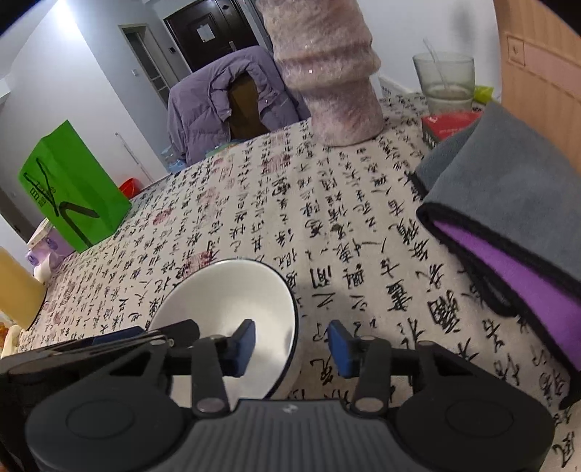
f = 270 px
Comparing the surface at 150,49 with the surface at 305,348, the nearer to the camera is the surface at 305,348.
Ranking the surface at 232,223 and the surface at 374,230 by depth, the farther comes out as the surface at 232,223.
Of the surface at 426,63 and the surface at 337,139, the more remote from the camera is the surface at 337,139.
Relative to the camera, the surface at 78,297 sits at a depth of 0.393 meters.
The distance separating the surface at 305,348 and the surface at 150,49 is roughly 4.432 meters.
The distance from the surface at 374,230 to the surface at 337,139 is 0.183 meters.
